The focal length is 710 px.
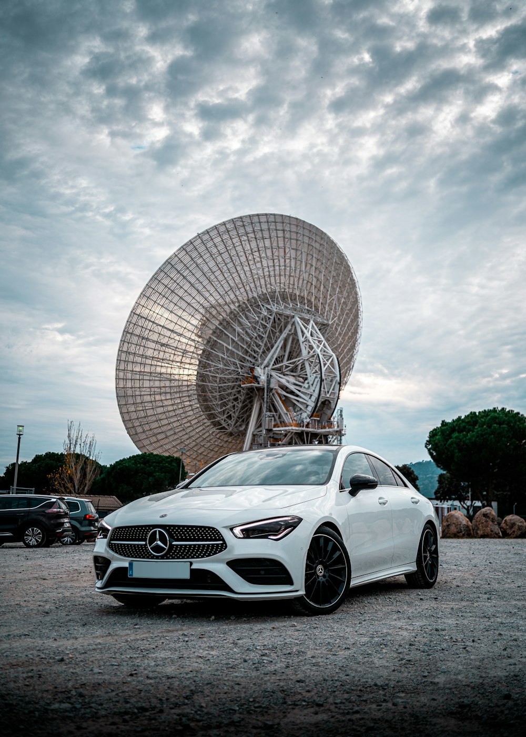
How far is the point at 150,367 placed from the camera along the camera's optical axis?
3688cm

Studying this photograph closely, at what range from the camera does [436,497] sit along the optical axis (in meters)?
77.0

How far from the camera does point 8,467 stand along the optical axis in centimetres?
7906

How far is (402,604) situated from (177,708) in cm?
406

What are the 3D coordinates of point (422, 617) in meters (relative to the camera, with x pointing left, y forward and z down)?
(-1.31, 5.88, 2.05)

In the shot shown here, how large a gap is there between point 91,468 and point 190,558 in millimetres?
48027

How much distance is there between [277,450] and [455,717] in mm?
4847

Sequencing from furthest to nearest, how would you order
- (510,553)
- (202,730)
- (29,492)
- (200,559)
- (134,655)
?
(29,492)
(510,553)
(200,559)
(134,655)
(202,730)

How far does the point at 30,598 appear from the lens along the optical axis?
7266 millimetres

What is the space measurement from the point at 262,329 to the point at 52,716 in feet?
113

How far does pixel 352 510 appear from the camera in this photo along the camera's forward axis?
664 centimetres

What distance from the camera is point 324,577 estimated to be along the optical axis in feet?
19.7

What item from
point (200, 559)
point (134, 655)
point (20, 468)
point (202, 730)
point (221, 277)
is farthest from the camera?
point (20, 468)

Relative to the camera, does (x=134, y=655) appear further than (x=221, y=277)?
No

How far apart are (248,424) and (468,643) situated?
3679 centimetres

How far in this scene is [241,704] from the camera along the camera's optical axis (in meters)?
3.22

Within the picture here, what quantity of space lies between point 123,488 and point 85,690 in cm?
6231

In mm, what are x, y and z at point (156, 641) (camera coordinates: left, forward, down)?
(702, 4695, 1802)

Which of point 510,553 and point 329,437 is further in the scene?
point 329,437

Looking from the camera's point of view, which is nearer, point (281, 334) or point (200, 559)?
point (200, 559)

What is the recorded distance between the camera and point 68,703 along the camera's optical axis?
318cm

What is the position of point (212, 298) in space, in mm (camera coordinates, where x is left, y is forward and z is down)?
(2513, 35625, -3487)

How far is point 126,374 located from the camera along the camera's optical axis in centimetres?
3716
